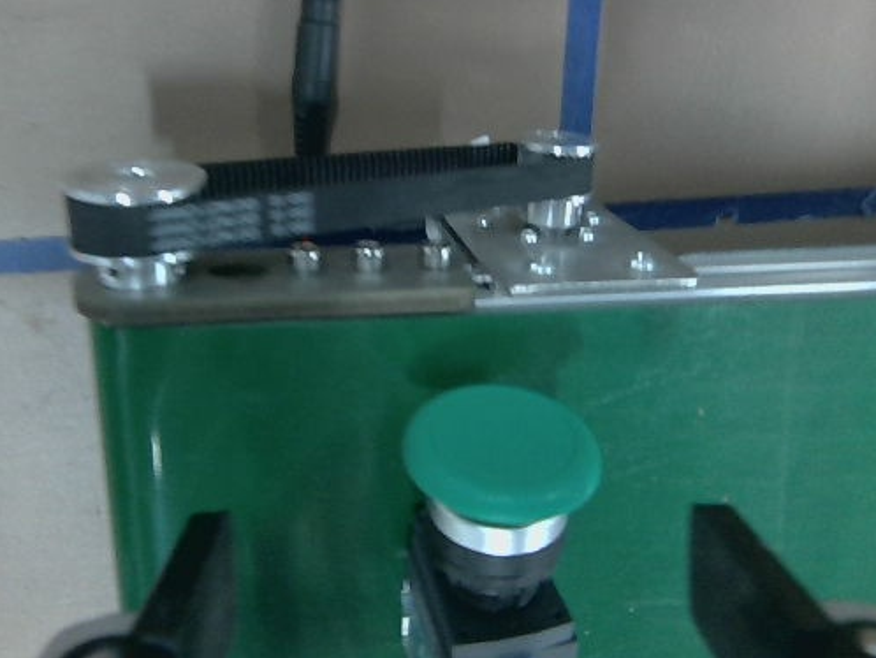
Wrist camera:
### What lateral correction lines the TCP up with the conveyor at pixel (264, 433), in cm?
4 centimeters to the left.

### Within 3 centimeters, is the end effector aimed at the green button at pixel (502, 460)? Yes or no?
Yes.

